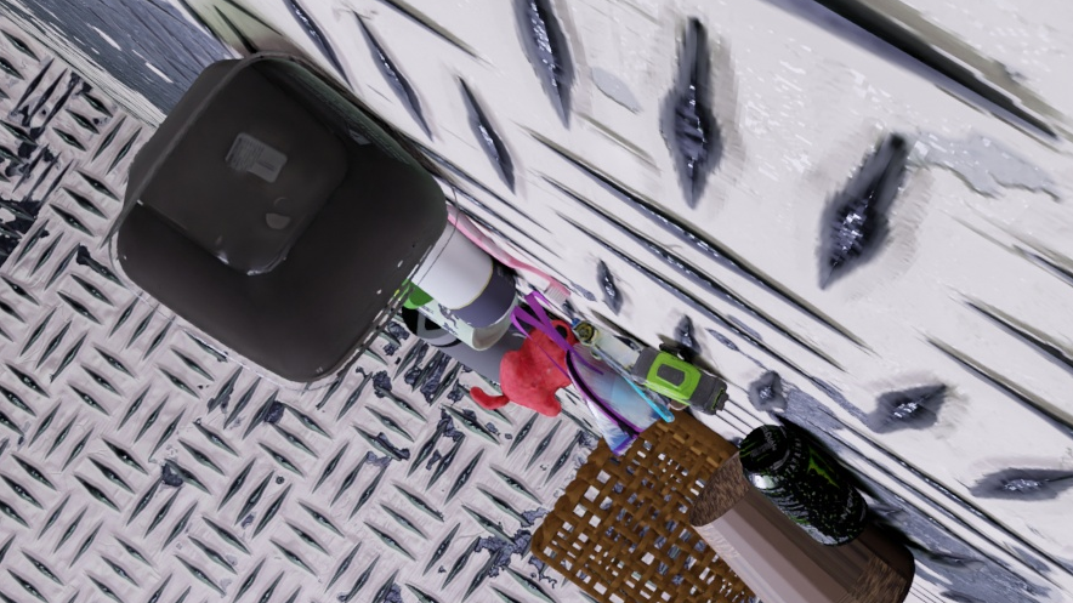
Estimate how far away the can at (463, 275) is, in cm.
102.8
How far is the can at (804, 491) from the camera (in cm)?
86.6
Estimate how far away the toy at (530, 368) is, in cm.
117.3
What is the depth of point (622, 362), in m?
0.929
